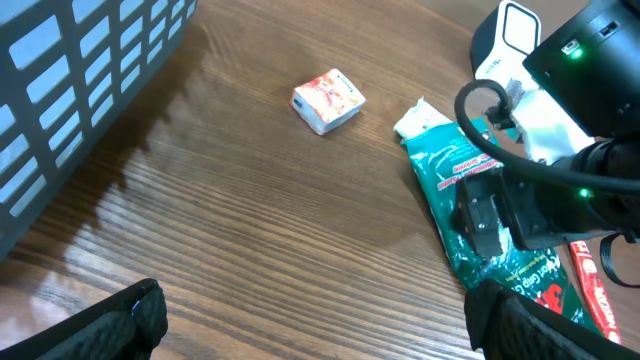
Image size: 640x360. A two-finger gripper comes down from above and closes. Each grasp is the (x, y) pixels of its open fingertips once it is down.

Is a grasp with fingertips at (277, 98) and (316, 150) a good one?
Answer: No

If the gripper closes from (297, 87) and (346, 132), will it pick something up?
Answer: Yes

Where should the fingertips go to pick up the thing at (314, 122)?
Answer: [[293, 84], [349, 135]]

